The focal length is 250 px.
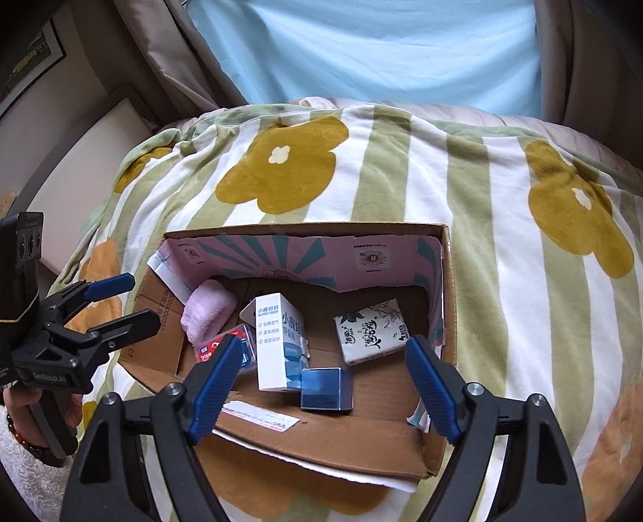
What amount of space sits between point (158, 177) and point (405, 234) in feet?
1.815

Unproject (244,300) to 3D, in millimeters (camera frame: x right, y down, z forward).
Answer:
(-98, 35, 301)

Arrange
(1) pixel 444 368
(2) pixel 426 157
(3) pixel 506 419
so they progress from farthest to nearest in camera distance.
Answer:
(2) pixel 426 157
(1) pixel 444 368
(3) pixel 506 419

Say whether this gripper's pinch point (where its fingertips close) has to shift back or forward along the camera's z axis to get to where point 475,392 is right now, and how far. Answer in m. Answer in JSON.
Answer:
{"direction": "back", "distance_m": 0.063}

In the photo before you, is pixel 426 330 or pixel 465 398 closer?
pixel 465 398

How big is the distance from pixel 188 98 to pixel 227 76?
6.51 inches

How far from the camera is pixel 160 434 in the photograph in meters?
0.049

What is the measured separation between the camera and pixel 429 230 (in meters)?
0.168

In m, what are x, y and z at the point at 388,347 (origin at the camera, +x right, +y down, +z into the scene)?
(0.059, 0.065, 0.207)

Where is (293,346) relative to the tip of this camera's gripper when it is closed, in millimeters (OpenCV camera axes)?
(-27, 29, 83)

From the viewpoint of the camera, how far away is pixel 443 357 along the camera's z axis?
12.8cm

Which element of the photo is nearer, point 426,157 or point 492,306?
point 492,306

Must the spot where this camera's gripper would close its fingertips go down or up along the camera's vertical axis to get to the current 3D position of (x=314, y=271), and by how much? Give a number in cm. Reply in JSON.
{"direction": "up", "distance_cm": 3.9}

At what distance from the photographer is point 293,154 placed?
0.414m

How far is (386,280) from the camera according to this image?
0.787 feet

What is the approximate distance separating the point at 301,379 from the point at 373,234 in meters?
0.140

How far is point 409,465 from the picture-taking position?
0.335 feet

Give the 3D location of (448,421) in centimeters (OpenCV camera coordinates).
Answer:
(4.1, 4.8, 6.2)

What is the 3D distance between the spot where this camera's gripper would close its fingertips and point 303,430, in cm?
8.2

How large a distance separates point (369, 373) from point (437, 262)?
0.121 metres

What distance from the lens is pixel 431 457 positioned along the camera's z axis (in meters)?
0.100

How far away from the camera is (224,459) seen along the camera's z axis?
0.210m

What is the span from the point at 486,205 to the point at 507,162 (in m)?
0.116

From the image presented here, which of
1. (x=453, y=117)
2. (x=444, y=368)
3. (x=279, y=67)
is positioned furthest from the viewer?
(x=279, y=67)

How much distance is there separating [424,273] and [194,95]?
2.920 ft

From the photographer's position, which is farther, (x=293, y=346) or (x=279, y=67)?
(x=279, y=67)

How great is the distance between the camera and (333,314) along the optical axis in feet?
0.852
